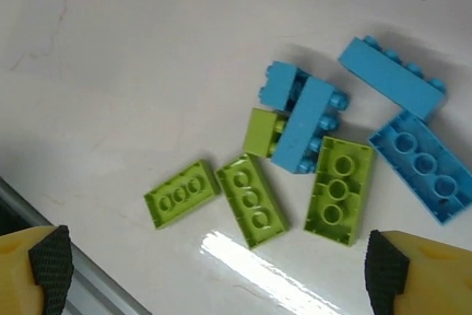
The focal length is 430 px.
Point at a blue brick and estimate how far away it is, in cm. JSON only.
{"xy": [439, 179], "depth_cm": 24.7}
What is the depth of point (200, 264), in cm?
34.0
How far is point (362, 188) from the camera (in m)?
0.265
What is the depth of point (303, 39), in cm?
32.5
